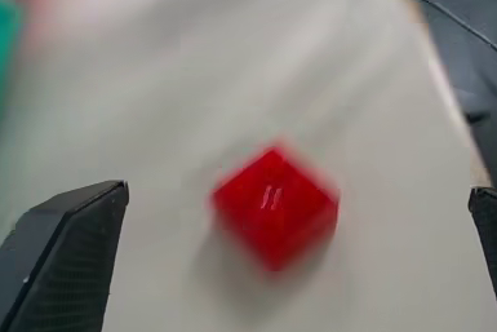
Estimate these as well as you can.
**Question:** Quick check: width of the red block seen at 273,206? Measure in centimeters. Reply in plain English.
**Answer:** The width across the red block seen at 273,206 works out to 3.6cm.

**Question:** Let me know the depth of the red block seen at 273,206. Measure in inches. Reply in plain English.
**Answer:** The range from the camera to the red block seen at 273,206 is 6.9in.

